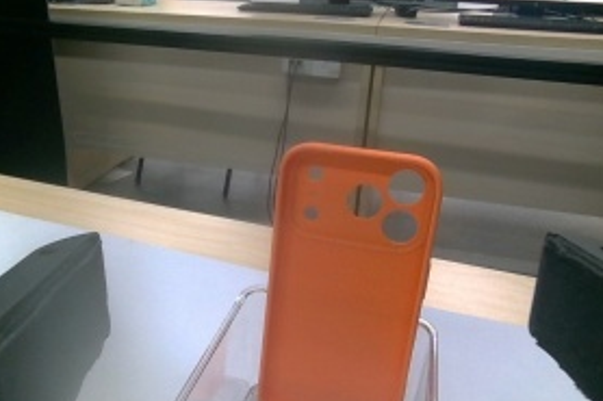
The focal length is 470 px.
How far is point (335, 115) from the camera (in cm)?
143.5
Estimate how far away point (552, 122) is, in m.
1.277
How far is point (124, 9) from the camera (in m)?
1.455
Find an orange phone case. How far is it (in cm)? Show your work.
Position in the image: (356, 228)
Endpoints: (271, 284), (419, 306)
Size in the image = sqrt((419 - 271)^2 + (306 - 284)^2) = 150 px
Real size: about 7.4 cm
Depth = focal length * real size / size in the image = 470 * 7.4 / 150 = 23.2 cm
